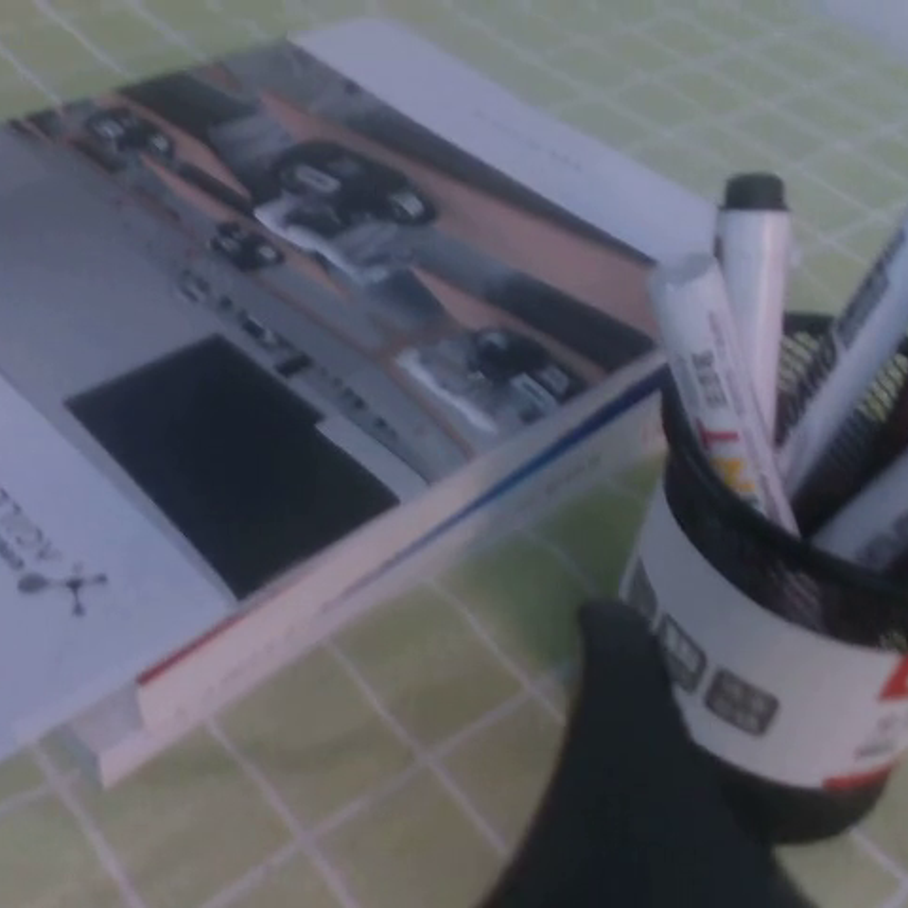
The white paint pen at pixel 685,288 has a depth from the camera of 22.3 cm.
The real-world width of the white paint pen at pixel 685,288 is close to 1.4 cm.
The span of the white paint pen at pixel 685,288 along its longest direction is 5.5 cm.
